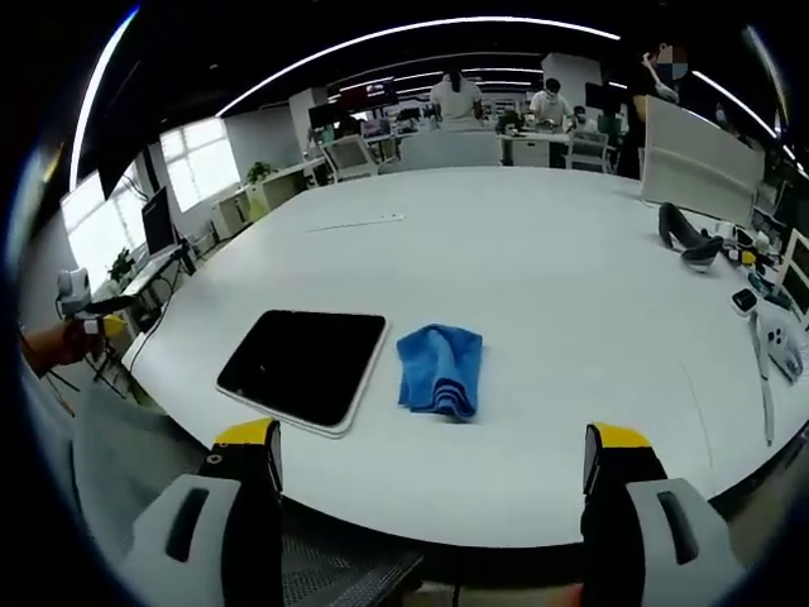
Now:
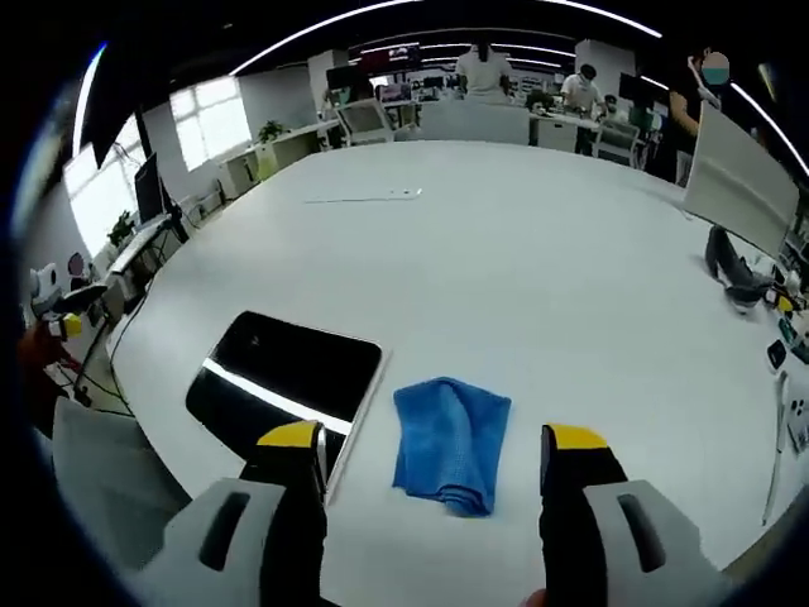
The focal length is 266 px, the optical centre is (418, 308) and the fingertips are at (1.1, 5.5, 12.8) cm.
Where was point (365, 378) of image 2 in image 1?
[372, 342]
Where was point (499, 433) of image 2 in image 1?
[476, 360]
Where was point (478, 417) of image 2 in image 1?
[458, 349]
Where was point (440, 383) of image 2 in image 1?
[428, 329]
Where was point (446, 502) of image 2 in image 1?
[440, 412]
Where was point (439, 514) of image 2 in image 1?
[435, 421]
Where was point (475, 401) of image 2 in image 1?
[455, 337]
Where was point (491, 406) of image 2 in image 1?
[467, 340]
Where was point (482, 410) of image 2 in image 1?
[460, 343]
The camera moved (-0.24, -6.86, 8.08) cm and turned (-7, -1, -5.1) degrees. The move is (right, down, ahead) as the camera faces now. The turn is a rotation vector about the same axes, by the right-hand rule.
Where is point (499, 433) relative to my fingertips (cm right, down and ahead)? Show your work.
Match in image 1: (476, 360)
Lens distortion: too large to triangulate
Depth ~ 17.7 cm
Right of the camera ~ 6.1 cm
Down from the camera ~ 9.3 cm
From the fingertips = (right, down, depth) - fingertips = (6.1, 9.3, 17.7) - (1.1, 5.5, 12.8) = (5.0, 3.8, 4.9) cm
Would the fingertips close on that exact spot? no
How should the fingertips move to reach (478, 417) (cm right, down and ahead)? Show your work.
Match in image 1: (458, 349)
Lens distortion: too large to triangulate
Depth ~ 18.1 cm
Right of the camera ~ 4.4 cm
Down from the camera ~ 8.1 cm
From the fingertips = (right, down, depth) - fingertips = (4.4, 8.1, 18.1) - (1.1, 5.5, 12.8) = (3.3, 2.6, 5.3) cm
Would the fingertips close on that exact spot? no
